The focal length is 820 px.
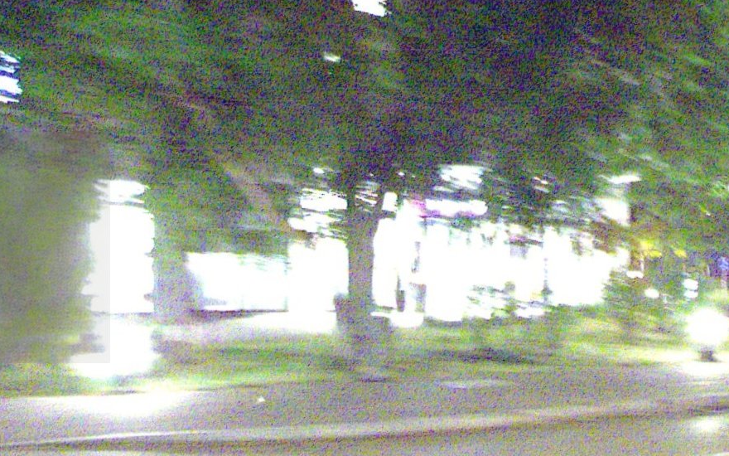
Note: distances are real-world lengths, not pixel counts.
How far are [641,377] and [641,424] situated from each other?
2.55m

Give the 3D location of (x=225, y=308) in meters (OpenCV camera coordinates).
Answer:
(-3.57, 2.06, 21.75)

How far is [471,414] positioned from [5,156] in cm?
1672

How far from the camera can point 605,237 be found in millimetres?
14088

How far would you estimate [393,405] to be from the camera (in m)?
8.05

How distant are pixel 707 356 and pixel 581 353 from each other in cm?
196

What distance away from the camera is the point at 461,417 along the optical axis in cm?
806

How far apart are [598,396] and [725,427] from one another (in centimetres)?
168

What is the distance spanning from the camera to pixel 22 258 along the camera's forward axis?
21236mm

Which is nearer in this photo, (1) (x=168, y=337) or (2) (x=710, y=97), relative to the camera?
(2) (x=710, y=97)

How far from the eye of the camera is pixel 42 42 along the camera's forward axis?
8.09 metres

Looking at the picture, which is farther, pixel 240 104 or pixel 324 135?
pixel 240 104

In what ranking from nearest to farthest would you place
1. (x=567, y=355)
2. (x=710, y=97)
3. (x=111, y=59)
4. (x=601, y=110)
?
1. (x=111, y=59)
2. (x=601, y=110)
3. (x=710, y=97)
4. (x=567, y=355)

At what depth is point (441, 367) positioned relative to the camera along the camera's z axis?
1053 cm

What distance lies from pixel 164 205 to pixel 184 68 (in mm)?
1931

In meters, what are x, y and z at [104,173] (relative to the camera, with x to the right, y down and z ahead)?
(-3.14, -0.62, 10.37)

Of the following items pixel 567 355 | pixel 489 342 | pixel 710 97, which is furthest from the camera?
pixel 489 342

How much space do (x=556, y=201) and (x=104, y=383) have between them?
26.5ft

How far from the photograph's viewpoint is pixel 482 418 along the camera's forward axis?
318 inches

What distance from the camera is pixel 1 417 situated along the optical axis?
27.2ft

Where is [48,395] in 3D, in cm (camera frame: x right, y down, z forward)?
(-344, 177, 923)

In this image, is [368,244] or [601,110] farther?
[368,244]

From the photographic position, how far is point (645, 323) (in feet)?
60.9
